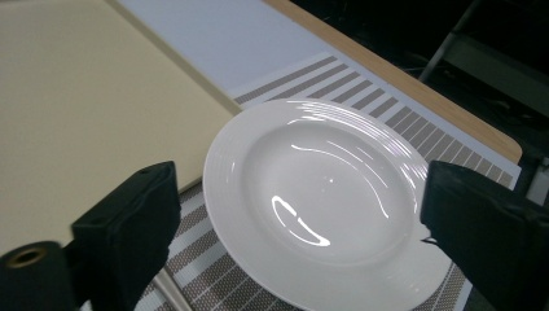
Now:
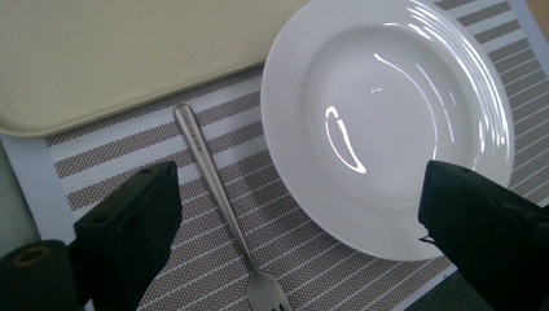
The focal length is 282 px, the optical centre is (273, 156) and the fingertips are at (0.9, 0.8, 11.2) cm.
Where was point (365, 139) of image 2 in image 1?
[317, 214]
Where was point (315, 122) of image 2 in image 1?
[264, 213]
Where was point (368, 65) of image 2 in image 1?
[292, 155]
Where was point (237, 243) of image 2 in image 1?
out of view
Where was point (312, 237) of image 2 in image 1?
out of view
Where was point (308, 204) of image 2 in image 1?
[285, 291]
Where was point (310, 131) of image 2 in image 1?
[262, 222]
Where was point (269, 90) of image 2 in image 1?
[212, 196]
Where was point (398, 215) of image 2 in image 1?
[376, 269]
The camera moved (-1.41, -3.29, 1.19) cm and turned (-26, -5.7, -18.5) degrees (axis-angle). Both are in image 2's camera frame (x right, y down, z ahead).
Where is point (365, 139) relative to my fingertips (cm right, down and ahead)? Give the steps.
Match in image 1: (317, 214)
Lens distortion: small
Without the rotation = (317, 214) rotated by (26, 5.7, 18.5) degrees = (346, 102)
Disparity in y = 102 − 139 = -37 px
Pixels from centre = 102 − 156 = -54 px
Depth = (focal length × move down − pixels from centre × move ahead) / disparity = (282 × (-3.29) − (-54) × 1.19) / (-37) = (-927.78 − (-64.26)) / (-37) = -863.52 / (-37) = 23.3 cm
Right of the camera = (x − centre x) × depth / focal length = (365 − 273) × 23.3 / 282 = 7.6 cm
Down from the camera = (y − centre y) × depth / focal length = (139 − 156) × 23.3 / 282 = -1.4 cm
Offset = (right, down, depth) − fingertips = (7.6, -1.4, 23.3) − (0.9, 0.8, 11.2) = (6.7, -2.2, 12.1) cm
If I closed now, would that point be between the fingertips? no
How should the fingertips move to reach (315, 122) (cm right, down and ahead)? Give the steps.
Match in image 1: (264, 213)
Lens distortion: small
Without the rotation = (264, 213) rotated by (26, 5.7, 18.5) degrees = (295, 84)
Disparity in y = 84 − 122 = -38 px
Pixels from centre = 84 − 156 = -72 px
Depth = (focal length × move down − pixels from centre × move ahead) / disparity = (282 × (-3.29) − (-72) × 1.19) / (-38) = (-927.78 − (-85.68)) / (-38) = -842.1 / (-38) = 22.2 cm
Right of the camera = (x − centre x) × depth / focal length = (315 − 273) × 22.2 / 282 = 3.3 cm
Down from the camera = (y − centre y) × depth / focal length = (122 − 156) × 22.2 / 282 = -2.7 cm
Offset = (right, down, depth) − fingertips = (3.3, -2.7, 22.2) − (0.9, 0.8, 11.2) = (2.4, -3.5, 11.0) cm
If I closed now, would that point be between the fingertips? no
